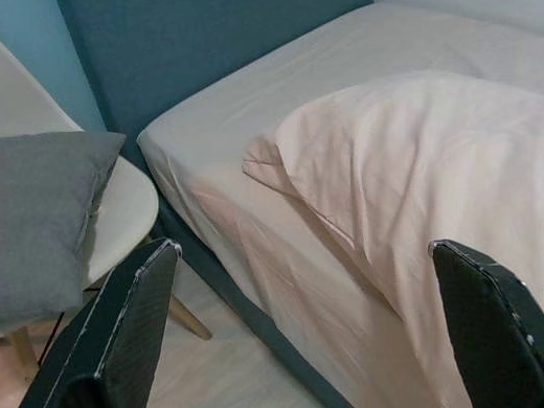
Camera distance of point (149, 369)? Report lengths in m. 0.089 metres
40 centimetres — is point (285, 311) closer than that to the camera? no
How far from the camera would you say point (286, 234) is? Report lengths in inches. 24.0 inches
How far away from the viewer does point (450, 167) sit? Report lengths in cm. 39.7 centimetres
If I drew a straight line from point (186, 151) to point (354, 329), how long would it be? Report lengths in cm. 46.4 centimetres
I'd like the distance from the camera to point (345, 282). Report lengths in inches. 20.7 inches
